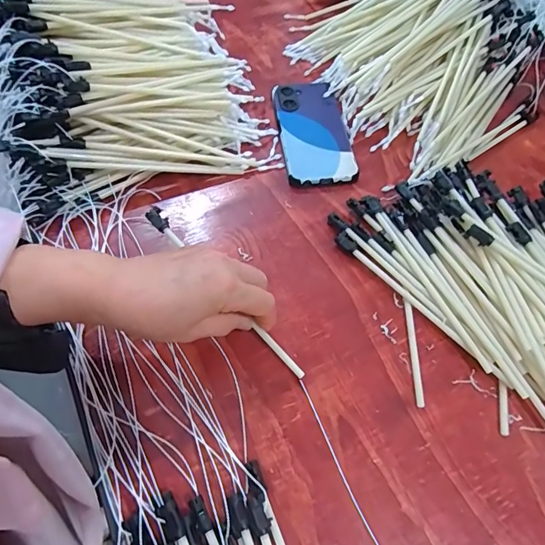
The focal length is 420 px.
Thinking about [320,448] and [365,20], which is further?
[365,20]

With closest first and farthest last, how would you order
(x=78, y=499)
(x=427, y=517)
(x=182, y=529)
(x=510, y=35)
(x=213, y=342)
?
(x=78, y=499)
(x=182, y=529)
(x=427, y=517)
(x=213, y=342)
(x=510, y=35)

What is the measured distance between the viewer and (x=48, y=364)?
1.033ft

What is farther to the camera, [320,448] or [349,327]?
[349,327]

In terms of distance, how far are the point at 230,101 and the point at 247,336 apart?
262mm

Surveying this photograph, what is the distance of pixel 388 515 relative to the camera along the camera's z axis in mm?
307

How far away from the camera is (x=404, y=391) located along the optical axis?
35.3 cm

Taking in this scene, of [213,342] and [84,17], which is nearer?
[213,342]

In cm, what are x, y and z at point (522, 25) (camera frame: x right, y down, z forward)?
(30.5, -30.0, 51.4)

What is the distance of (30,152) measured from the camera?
1.293 feet

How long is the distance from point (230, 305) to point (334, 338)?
0.386ft

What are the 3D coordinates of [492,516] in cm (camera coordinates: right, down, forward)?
(16.1, 17.8, 30.9)

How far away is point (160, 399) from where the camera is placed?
0.339 m

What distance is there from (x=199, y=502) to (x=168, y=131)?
360 millimetres

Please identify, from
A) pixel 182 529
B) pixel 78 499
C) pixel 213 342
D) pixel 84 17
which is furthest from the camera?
pixel 84 17

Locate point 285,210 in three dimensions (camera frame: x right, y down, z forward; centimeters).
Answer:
(1.4, -6.6, 44.7)

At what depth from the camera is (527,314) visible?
0.362 meters

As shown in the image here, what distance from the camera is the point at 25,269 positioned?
277 mm

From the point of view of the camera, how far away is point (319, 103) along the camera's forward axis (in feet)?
1.714

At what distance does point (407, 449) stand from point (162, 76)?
433 millimetres

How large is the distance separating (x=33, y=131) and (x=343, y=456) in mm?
407

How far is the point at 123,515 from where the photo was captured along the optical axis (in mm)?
294

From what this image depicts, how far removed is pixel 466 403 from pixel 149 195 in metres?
0.362
